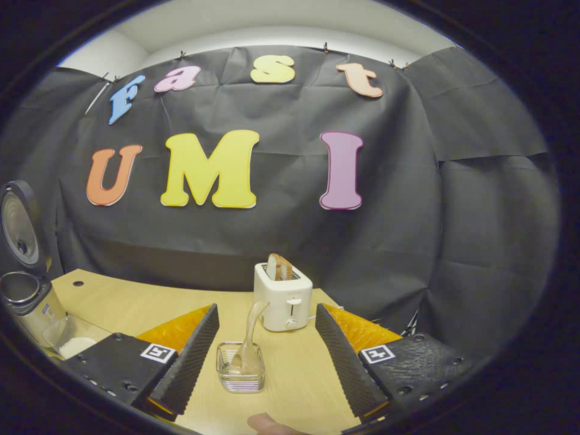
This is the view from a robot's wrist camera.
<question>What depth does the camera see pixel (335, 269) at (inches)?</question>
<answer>27.9 inches</answer>
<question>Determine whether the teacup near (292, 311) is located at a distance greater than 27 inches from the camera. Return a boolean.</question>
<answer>not found</answer>
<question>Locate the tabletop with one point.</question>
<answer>(147, 311)</answer>
